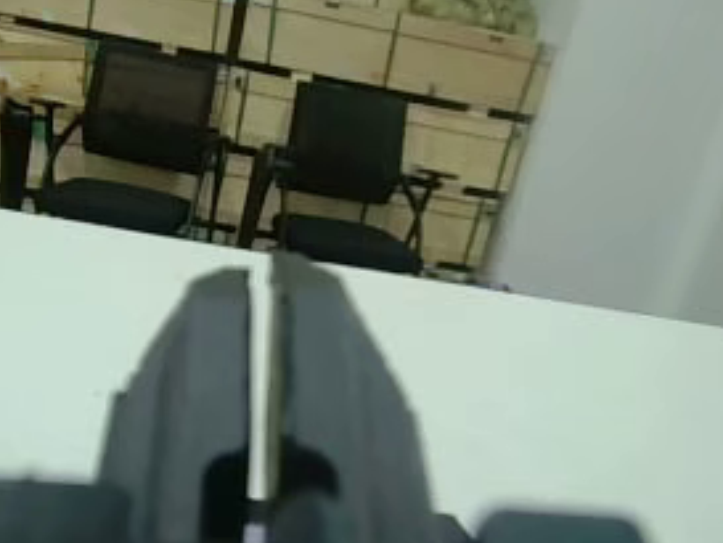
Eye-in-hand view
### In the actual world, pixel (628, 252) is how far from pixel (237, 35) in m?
1.62 m

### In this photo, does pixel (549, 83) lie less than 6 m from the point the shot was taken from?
Yes

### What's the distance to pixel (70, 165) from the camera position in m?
2.62 m

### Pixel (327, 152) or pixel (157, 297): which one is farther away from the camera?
Pixel (327, 152)

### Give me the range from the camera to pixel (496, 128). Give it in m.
3.00 m

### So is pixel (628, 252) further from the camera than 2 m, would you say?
Yes

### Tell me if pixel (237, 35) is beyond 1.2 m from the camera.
Yes

